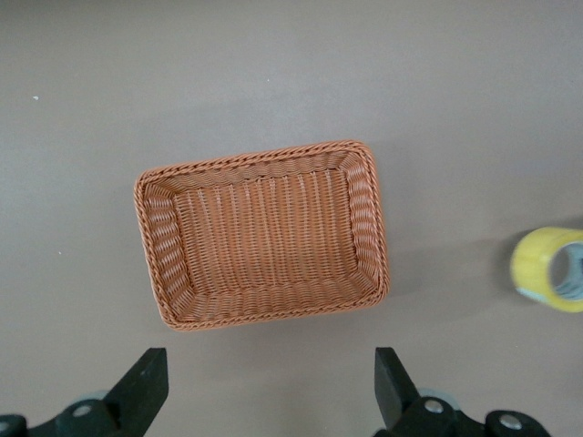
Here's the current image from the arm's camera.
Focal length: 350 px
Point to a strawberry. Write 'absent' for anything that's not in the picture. absent
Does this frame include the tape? yes
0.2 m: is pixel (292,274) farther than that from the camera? yes
